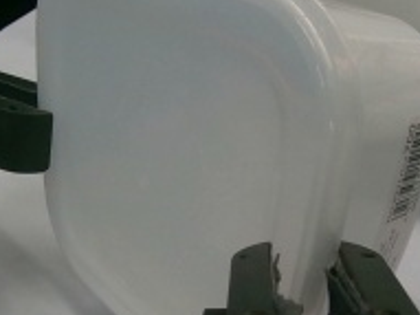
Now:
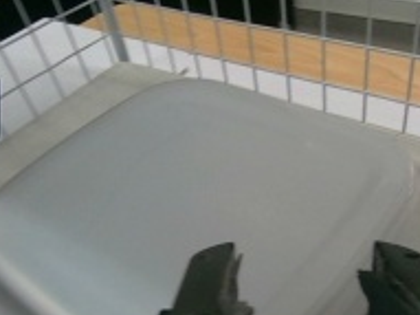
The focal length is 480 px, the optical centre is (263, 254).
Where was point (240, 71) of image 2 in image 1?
out of view
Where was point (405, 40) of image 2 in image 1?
out of view
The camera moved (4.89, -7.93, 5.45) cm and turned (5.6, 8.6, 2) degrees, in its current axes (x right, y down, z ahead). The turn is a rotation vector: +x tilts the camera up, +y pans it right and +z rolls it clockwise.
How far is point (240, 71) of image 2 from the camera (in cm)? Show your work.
Match in image 1: out of view, so can't triangulate
Depth ~ 36.5 cm
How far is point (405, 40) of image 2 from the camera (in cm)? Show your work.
Match in image 1: out of view, so can't triangulate
Depth ~ 155.6 cm
